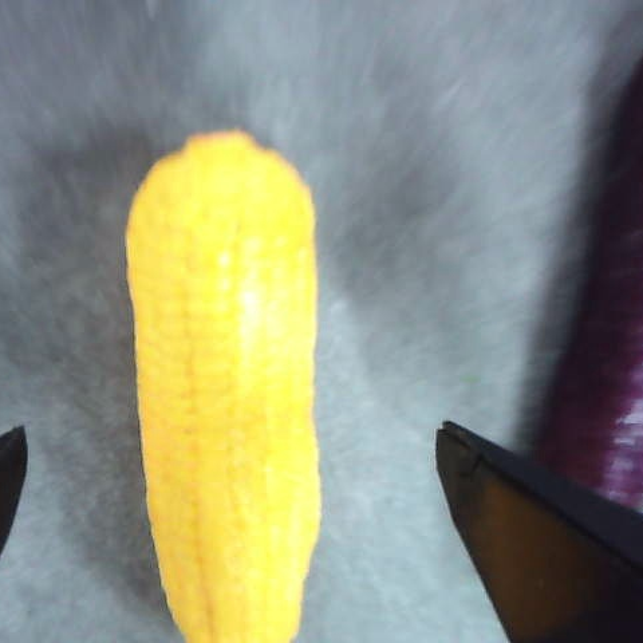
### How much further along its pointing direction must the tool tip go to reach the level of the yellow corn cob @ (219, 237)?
~1.0cm.

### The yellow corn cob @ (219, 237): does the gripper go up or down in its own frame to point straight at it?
Up.

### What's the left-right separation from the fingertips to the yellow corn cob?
Left: 0.3cm.

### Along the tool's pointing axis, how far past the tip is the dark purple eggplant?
~3.2cm.

